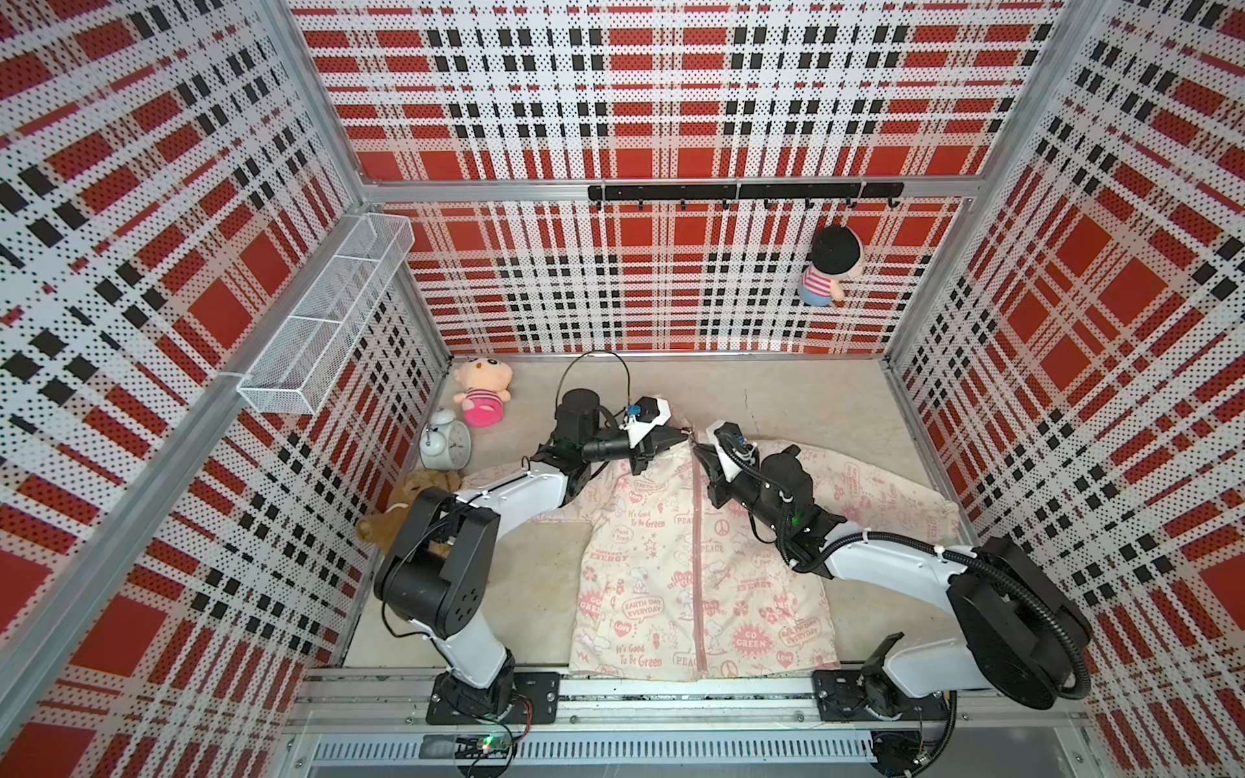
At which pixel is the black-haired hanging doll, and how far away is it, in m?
(837, 250), 0.939 m
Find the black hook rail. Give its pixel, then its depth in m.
(639, 192), 0.895 m
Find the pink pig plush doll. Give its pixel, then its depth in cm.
(485, 383), 110.3 cm
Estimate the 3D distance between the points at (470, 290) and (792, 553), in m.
0.910
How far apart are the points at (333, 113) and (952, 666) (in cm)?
122.0
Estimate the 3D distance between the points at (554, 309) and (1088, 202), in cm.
102.3
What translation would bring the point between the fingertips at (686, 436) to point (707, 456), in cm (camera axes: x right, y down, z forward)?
3.2, 3.0, -2.5
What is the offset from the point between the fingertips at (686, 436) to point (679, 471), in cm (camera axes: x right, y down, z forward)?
-0.7, 6.8, 6.3
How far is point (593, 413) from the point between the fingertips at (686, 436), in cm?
18.4
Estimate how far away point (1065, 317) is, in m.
0.763
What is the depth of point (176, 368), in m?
0.571
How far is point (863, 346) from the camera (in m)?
1.261
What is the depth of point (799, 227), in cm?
101.2
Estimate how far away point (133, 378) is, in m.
0.525
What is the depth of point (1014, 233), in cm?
87.1
